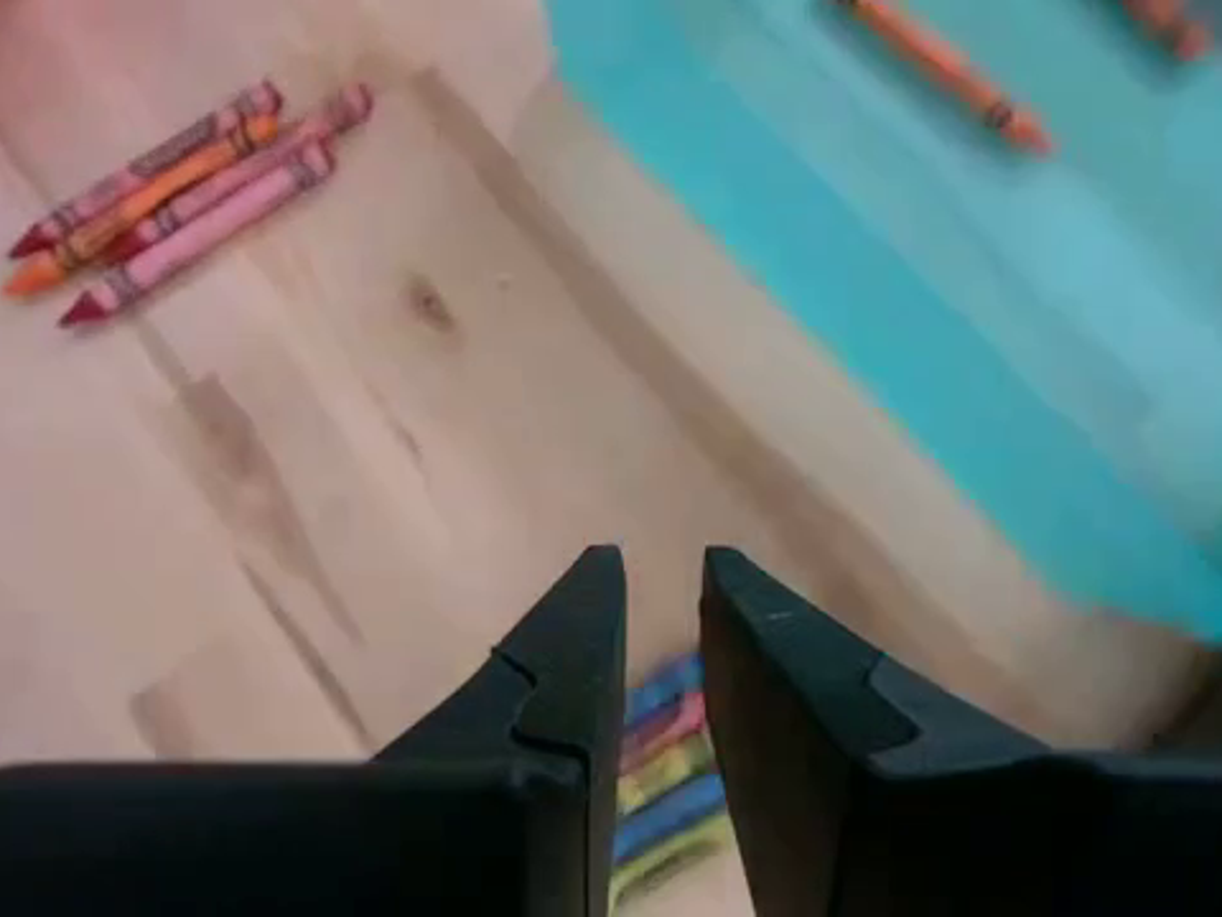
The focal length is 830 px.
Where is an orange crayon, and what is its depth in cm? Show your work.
Location: (47, 268)
Endpoints: (6, 295), (276, 120)
Span in pixels = √((276 - 6)² + (295 - 120)²) = 322 px
Real span ≈ 9.4 cm
Depth = focal length × real span / span in pixels = 830 × 9.4 / 322 = 24.2 cm
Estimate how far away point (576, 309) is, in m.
0.242
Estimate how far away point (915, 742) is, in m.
0.061
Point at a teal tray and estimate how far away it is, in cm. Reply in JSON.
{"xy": [1116, 309], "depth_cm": 24.4}
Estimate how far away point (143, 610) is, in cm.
22.0
